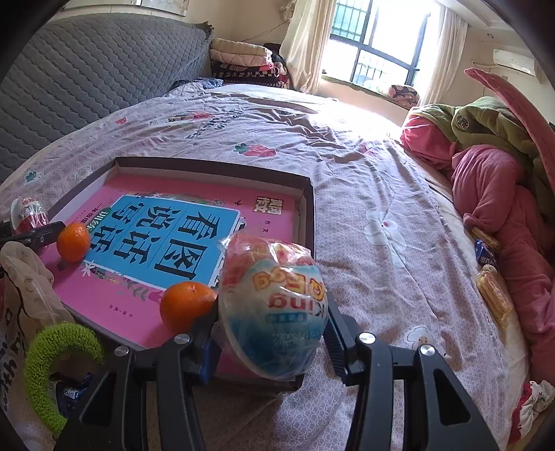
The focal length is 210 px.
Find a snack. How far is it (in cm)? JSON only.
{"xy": [272, 298], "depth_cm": 7.9}
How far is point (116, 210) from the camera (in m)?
0.201
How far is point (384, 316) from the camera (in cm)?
15.6
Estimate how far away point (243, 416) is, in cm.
9.4
